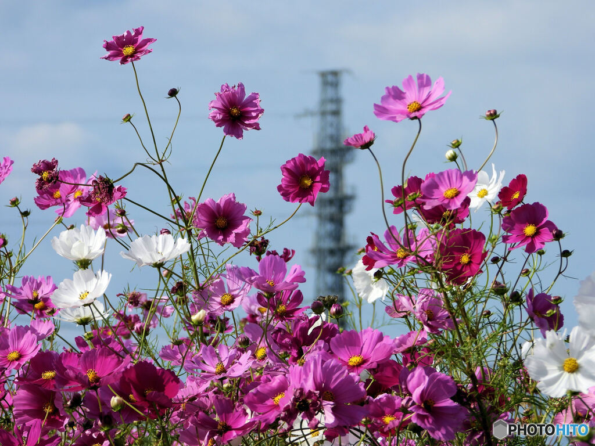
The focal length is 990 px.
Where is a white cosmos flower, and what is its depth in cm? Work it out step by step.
Position in the image: (155, 250)
Opposite edges: (120, 254), (189, 244)
Size in pixels = √((189 - 120)² + (254 - 244)²) = 70 px
Physical size ≈ 7.4 cm
Depth = focal length · physical size / size in pixels = 990 · 7.4 / 70 = 104.7 cm
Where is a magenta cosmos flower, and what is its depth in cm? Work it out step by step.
Position in the image: (411, 99)
Opposite edges: (373, 112), (444, 87)
Size in pixels = √((444 - 373)² + (112 - 87)²) = 75 px
Physical size ≈ 7.6 cm
Depth = focal length · physical size / size in pixels = 990 · 7.6 / 75 = 100.3 cm
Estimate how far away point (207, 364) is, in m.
1.029
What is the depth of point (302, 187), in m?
1.147
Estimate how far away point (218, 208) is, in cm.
114.1
